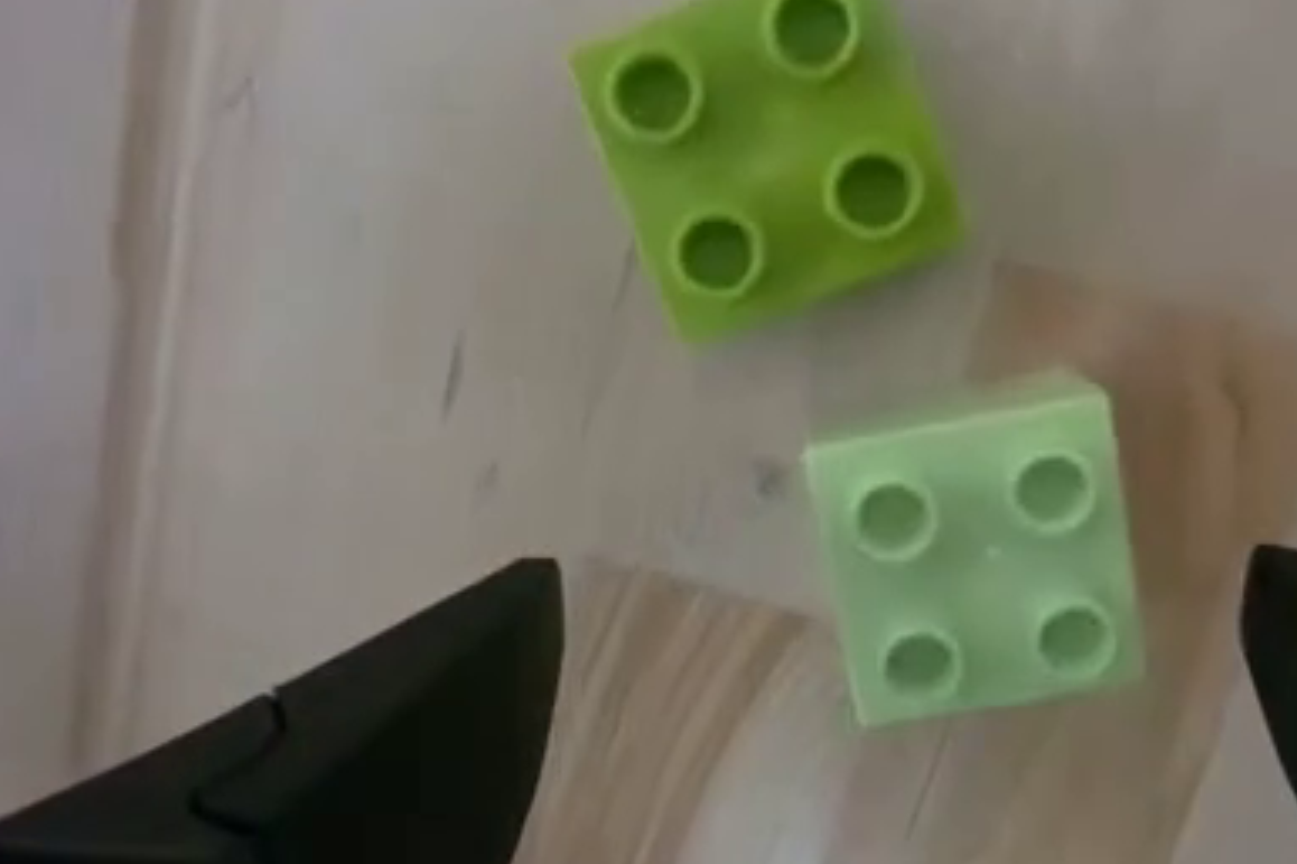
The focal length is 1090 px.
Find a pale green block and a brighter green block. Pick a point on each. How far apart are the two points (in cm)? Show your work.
Pale green block: at (969, 549), depth ≈ 11.3 cm
Brighter green block: at (764, 149), depth ≈ 10.6 cm
Offset across the image ≈ 4.5 cm
Depth offset = 11.3 - 10.6 = 0.7 cm
Straight-line distance = √(offset across the image² + depth offset²) = √(4.5² + 0.7²) = 4.6 cm
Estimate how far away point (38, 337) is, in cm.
13.3
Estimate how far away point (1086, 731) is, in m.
0.138
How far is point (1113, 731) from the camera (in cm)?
13.8
